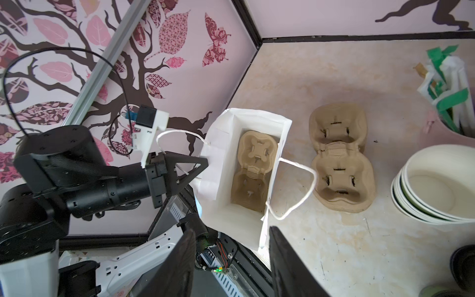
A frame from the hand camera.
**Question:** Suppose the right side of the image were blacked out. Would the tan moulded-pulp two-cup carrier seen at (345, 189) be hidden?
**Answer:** yes

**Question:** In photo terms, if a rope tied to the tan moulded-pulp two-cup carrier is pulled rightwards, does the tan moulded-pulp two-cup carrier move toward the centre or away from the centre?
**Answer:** away from the centre

